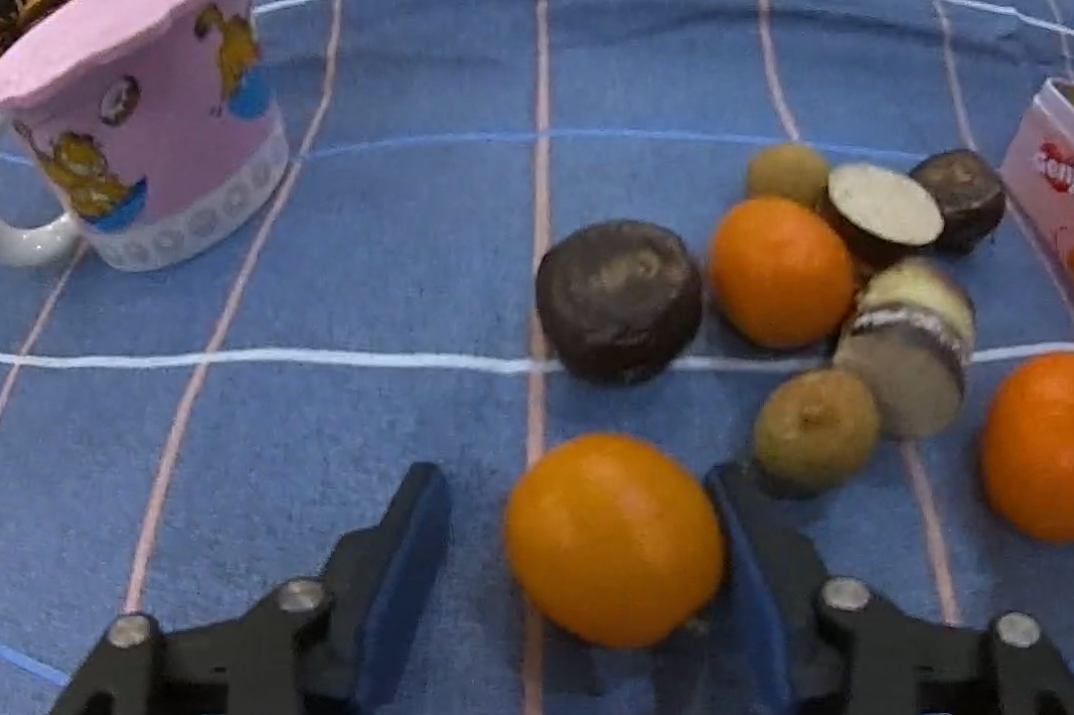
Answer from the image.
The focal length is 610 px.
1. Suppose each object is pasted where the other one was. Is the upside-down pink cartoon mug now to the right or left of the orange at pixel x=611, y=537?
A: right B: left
A
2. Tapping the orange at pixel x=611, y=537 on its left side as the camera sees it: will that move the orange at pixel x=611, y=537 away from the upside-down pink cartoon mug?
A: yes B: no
A
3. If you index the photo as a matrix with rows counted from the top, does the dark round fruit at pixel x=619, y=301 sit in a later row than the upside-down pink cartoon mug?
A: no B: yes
B
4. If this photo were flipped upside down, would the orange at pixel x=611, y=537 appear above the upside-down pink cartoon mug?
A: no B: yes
B
